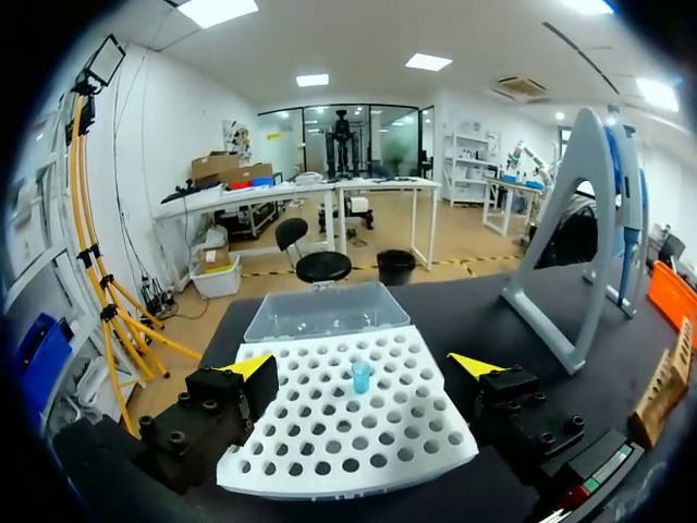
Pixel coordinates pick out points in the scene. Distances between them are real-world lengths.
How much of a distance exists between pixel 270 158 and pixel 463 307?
5921 mm

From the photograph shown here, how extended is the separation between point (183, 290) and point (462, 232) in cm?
328.3

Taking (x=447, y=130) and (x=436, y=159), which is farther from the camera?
(x=436, y=159)

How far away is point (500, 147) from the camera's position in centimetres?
377.7

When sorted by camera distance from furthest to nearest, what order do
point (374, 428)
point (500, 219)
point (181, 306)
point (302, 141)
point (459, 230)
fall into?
point (302, 141) > point (500, 219) > point (459, 230) > point (181, 306) > point (374, 428)

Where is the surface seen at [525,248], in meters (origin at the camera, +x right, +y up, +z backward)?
(2.065, 0.300, -2.349)

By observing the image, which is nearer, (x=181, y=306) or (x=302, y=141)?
(x=181, y=306)

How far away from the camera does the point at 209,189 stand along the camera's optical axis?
138.9 centimetres

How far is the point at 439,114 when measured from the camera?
3.72 meters

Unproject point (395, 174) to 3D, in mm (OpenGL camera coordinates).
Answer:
(916, 2514, -5520)

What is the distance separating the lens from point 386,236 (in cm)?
268.7

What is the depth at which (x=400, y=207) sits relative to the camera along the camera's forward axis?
12.951 feet

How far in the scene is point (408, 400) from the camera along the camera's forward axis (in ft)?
0.36

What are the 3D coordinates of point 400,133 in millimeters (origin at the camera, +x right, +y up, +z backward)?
(1000, 3482, -4969)

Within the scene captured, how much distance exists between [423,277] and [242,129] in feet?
14.10

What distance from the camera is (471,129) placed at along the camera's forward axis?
142.67 inches

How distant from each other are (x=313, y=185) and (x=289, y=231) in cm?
45.2

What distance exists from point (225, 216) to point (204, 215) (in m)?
0.34

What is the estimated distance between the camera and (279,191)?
55.53 inches

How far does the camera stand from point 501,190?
3.92m

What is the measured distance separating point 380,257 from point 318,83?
409.9cm

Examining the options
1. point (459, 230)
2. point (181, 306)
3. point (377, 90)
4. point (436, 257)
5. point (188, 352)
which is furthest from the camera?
point (377, 90)
